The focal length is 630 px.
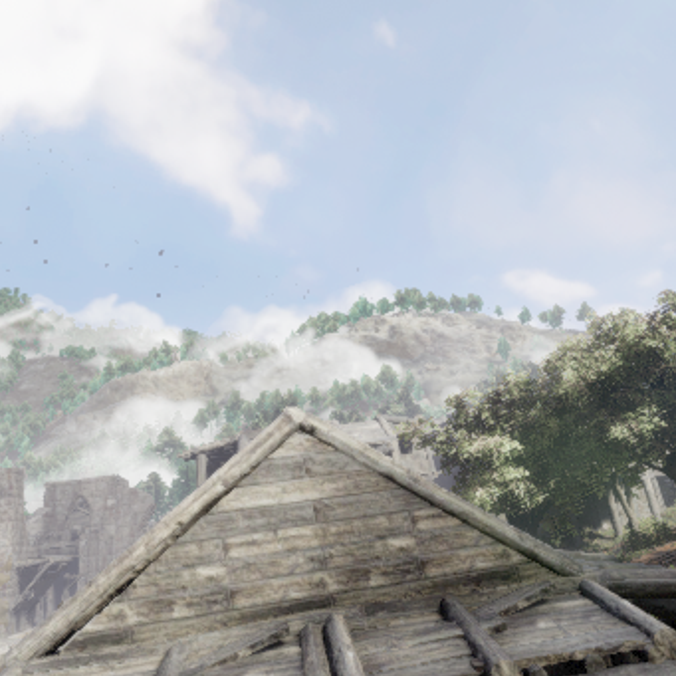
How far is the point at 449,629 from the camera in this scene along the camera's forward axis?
926 cm

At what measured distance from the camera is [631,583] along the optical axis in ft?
35.0

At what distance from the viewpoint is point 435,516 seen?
10695 millimetres

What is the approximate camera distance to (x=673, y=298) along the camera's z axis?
20.0 metres

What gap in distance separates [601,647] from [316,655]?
368cm

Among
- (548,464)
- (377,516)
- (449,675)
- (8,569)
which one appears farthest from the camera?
(8,569)

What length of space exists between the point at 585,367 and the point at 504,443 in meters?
4.12

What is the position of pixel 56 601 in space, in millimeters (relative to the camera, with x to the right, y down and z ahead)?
(-23315, 21874, 57405)

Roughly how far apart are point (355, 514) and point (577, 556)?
288 inches

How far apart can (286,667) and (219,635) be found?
56.7 inches

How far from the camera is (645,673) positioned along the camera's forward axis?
27.0 feet

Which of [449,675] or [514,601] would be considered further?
[514,601]

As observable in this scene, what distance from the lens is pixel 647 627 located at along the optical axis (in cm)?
864

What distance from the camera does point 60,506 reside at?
59.9 meters

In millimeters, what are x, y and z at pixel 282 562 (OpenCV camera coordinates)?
(-814, 3471, 10419)

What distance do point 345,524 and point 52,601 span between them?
5442 centimetres

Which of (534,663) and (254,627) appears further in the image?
(254,627)

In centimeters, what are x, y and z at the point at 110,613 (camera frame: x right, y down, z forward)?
(-333, 405, 1013)

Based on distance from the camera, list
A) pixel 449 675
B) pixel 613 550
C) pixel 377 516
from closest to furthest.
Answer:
pixel 449 675 < pixel 377 516 < pixel 613 550

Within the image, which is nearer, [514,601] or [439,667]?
[439,667]

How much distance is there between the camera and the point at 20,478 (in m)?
38.4

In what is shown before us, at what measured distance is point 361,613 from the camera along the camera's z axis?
32.8 ft

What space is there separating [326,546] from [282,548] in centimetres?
69
